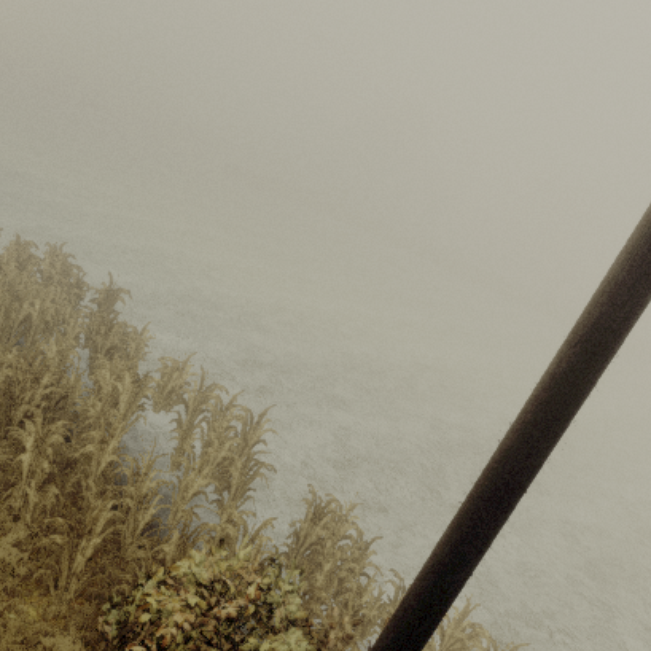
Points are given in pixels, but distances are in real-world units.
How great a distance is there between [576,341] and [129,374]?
951 centimetres

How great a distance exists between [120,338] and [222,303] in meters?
9.83

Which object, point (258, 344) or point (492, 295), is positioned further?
point (492, 295)

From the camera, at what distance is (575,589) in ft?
44.1

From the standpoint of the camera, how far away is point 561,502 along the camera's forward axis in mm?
17602

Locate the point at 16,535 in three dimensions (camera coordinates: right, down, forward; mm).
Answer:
(-4516, 3060, 7155)

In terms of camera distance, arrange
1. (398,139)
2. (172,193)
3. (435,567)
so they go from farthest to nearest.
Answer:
(398,139)
(172,193)
(435,567)

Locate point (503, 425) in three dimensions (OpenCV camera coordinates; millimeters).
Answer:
(7240, 4082, 22017)

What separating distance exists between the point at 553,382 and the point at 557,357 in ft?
0.49

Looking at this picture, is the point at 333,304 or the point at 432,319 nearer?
the point at 333,304

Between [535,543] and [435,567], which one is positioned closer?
[435,567]

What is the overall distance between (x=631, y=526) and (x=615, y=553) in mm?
2757

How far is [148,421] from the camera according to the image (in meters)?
12.1

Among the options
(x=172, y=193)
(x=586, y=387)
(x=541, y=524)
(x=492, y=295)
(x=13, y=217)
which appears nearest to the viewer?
(x=586, y=387)

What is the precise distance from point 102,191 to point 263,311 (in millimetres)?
17191

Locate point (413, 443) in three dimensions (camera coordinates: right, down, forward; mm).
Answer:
(2755, 3774, 17005)

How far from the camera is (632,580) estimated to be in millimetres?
15060

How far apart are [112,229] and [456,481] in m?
20.0

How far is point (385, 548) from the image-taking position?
38.6ft

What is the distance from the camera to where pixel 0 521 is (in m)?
7.63

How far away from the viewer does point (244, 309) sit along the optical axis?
22285 millimetres
